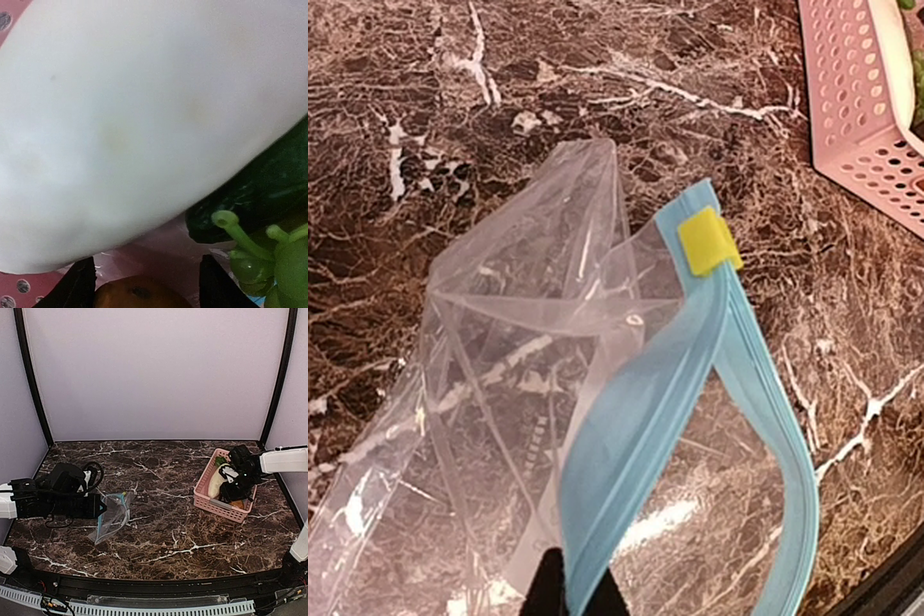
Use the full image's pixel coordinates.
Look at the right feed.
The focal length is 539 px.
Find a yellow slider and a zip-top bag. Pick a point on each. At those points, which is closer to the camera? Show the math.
Yellow slider: at (707, 238), depth ≈ 11.3 cm
Zip-top bag: at (485, 374), depth ≈ 22.4 cm
Compare the depths: 11.3 < 22.4
Answer: yellow slider
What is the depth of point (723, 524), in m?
0.255
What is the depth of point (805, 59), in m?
0.383
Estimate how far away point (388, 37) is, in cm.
24.8
